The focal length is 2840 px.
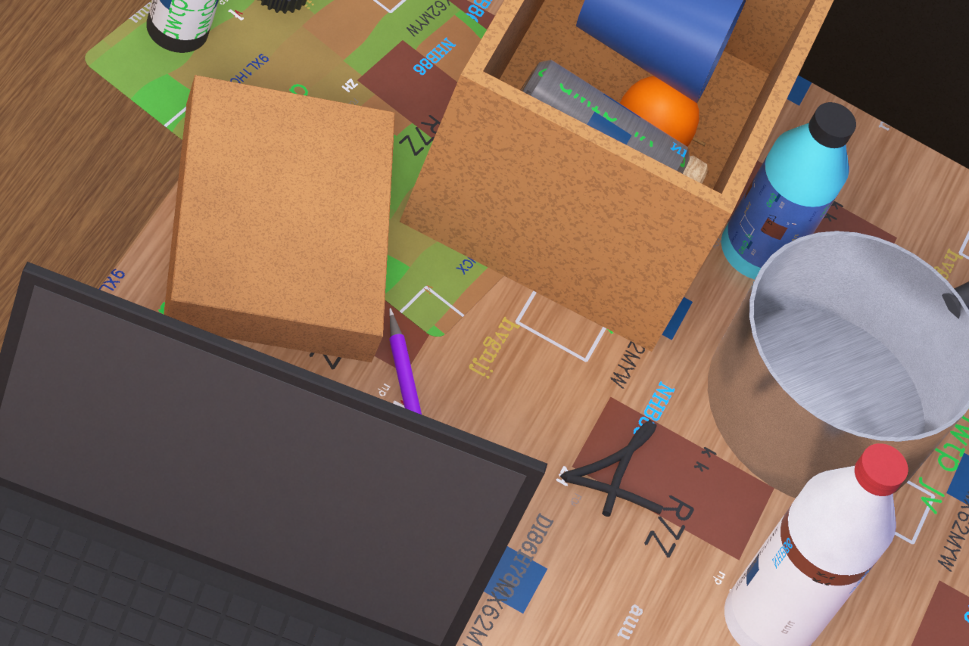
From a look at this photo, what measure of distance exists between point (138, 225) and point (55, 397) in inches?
54.39

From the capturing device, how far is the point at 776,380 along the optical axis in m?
1.894

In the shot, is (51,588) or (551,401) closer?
(51,588)

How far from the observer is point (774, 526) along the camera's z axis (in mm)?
1946

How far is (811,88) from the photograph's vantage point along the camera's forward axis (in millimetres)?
2179

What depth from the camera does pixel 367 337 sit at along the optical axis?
1.906 m

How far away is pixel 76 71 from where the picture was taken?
3.180 metres

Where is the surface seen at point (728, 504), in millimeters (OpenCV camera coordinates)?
(167, 124, 1946)

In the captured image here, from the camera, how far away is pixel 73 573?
5.811 ft

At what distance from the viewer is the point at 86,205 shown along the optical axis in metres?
3.084

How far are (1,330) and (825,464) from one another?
1.281 m

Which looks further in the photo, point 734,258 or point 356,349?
point 734,258

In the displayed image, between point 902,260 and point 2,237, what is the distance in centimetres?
131.7

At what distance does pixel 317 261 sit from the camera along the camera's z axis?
192.3 centimetres

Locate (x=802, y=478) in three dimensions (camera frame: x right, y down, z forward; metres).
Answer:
(0.217, 0.106, 1.942)

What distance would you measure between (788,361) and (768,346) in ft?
0.058
